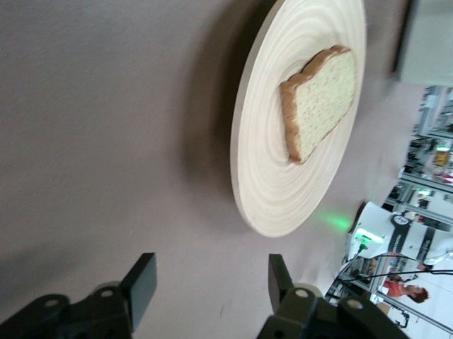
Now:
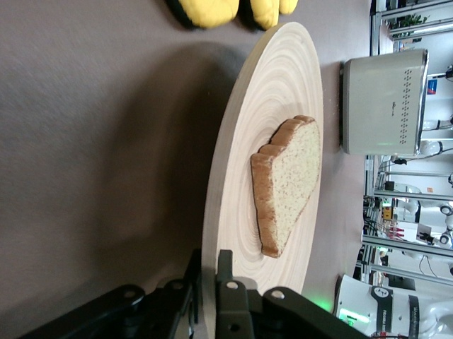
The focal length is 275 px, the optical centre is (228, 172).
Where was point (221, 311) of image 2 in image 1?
on the gripper
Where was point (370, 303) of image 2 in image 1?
[387, 227]
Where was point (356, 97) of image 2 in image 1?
[425, 15]
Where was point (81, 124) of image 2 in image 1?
[160, 23]
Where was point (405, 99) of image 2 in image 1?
out of view
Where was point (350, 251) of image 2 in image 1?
[383, 183]
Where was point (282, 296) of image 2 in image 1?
on the gripper
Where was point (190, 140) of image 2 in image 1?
[236, 45]
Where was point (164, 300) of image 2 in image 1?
on the gripper
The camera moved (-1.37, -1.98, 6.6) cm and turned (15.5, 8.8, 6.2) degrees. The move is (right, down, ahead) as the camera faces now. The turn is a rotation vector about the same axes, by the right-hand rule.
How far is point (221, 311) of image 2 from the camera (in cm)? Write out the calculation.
In image 1: it moves with the camera, so can't triangulate
Depth: about 9.4 cm
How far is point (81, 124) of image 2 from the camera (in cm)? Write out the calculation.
In image 1: (160, 23)
Lens distortion: small
With the camera's turn undone = (160, 23) rotated by (-15.5, -8.8, -6.2) degrees = (111, 113)
Parallax in x = 111 - 81 = 30 px
Pixels from centre = 111 - 228 = -117 px
Depth = (focal length * move right - pixels from centre * move ahead) / parallax = (275 * (-1.37) - (-117) * 6.6) / 30 = (-376.75 - (-772.2)) / 30 = 395.45 / 30 = 13.2 cm
